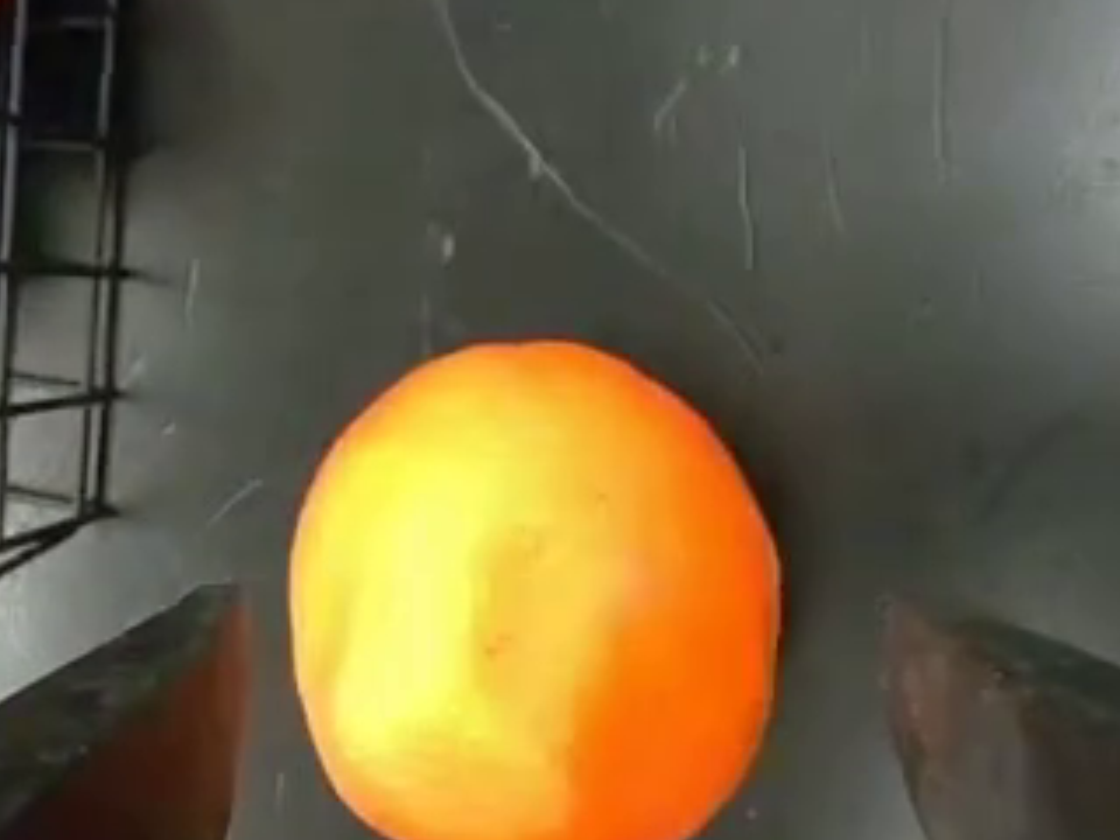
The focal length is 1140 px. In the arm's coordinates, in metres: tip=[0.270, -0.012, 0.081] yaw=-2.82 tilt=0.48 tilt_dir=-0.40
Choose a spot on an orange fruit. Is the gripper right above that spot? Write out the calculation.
Orange fruit: pixel (537, 607)
Spot straight below the gripper: (618, 598)
Error right in the image ≈ -0.008 m
Error up in the image ≈ -0.002 m
Image right, in the arm's axes = (cos(yaw), sin(yaw)) = (cos(-2.82), sin(-2.82)) = (-0.949, -0.316)
Image up, in the arm's axes = (-sin(yaw), cos(yaw)) = (0.316, -0.949)
Move = error right × image right + error up × image up = -0.008 × (-0.949, -0.316) + (-0.002) × (0.316, -0.949) = (0.007, 0.004) m
Target = tip + move = (0.270, -0.012) + (0.007, 0.004) = (0.277, -0.008) m
Length of the move = √(0.007² + 0.004²) = 0.008 m
Lined up (within 0.02 m)? 0.008 < 0.02, so yes
